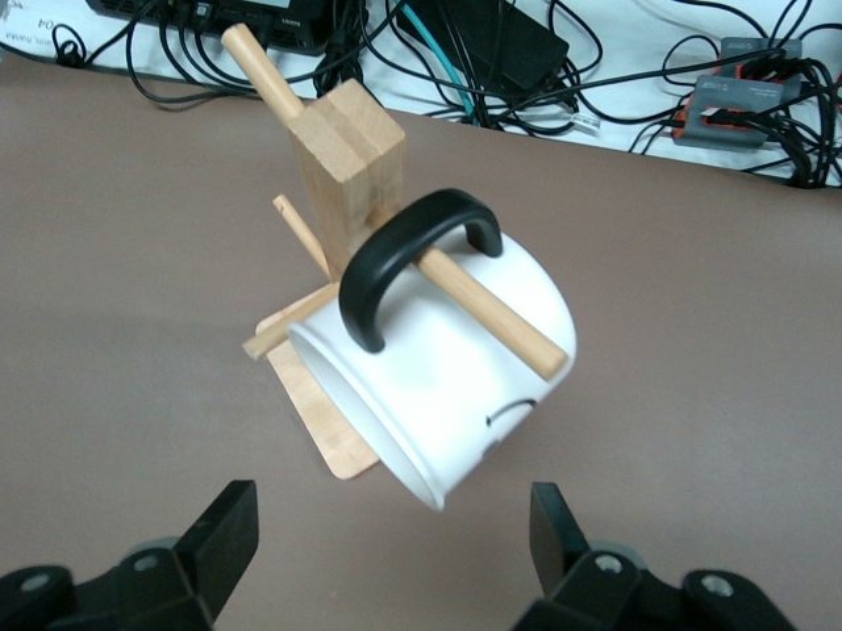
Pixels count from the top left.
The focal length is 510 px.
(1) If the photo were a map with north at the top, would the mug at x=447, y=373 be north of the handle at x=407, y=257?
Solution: no
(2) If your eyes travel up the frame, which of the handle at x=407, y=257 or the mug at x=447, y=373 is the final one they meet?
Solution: the handle
